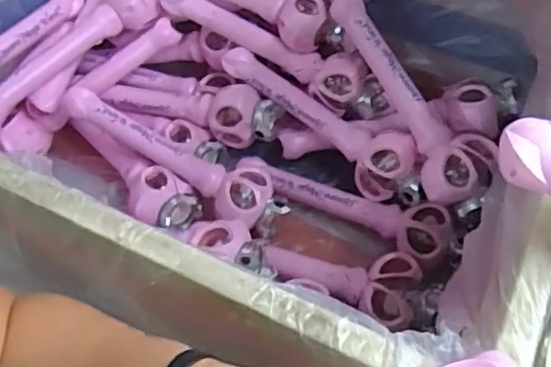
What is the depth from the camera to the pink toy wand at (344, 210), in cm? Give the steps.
Edge pixels: (235, 167), (448, 248)
Physical size across the line of sight ~ 33.7 cm
Apparent size = sqrt((448 - 235)**2 + (248 - 167)**2) = 228 px
Focal length ~ 600 px
Distance from the camera = focal length * physical size / apparent size = 600 * 33.7 / 228 = 88.7 cm
